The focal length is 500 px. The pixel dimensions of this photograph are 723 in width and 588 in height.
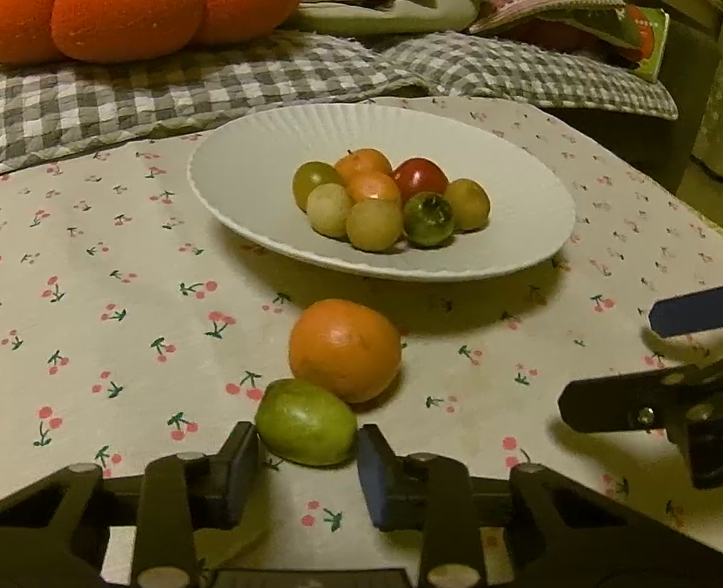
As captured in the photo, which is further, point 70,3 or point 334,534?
point 70,3

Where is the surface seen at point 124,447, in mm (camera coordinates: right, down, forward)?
(-83, 54, 153)

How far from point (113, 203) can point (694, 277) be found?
1.292ft

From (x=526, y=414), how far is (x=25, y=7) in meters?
0.449

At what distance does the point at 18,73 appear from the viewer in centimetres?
32.4

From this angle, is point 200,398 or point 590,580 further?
point 200,398

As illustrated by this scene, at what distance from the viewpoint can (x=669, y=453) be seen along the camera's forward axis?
6.92 inches

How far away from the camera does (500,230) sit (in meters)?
0.254

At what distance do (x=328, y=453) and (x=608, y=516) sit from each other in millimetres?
94

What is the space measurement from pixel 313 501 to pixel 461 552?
3.61 inches

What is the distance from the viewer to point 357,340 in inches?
6.66

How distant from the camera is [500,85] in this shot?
0.510m

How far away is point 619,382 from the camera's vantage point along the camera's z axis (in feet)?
0.469

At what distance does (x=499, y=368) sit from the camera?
8.10 inches

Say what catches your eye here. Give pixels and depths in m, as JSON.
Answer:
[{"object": "white ribbed plate", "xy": [527, 192], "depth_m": 0.280}, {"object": "small green fruit", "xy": [306, 422], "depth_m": 0.146}, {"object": "orange fruit", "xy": [345, 349], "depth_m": 0.168}]

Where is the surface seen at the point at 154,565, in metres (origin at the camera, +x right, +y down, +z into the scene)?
(-0.029, 0.039, 0.059)

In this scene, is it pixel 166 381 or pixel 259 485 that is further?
pixel 166 381

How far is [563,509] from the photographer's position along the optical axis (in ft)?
0.267
